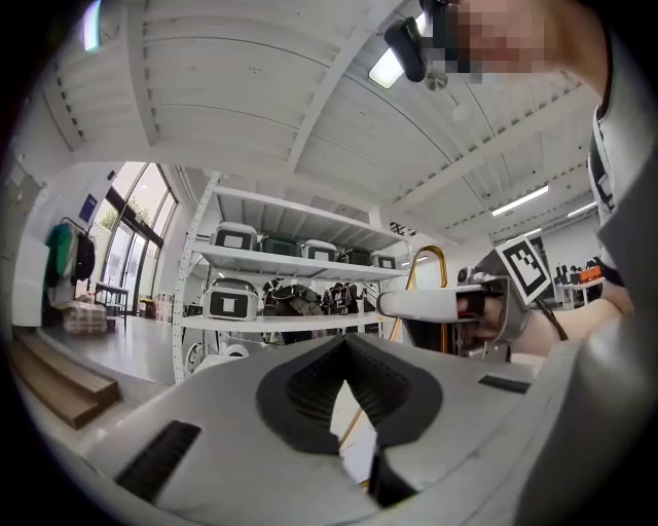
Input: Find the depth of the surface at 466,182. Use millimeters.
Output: 1916 mm.
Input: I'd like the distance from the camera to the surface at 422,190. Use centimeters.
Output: 211.9 cm.
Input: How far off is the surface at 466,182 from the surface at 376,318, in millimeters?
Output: 2605 mm.
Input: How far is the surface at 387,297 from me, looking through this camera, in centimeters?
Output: 15.6 cm.
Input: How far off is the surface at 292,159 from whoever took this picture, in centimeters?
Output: 150.9 cm.
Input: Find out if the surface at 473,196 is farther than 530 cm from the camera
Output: No.
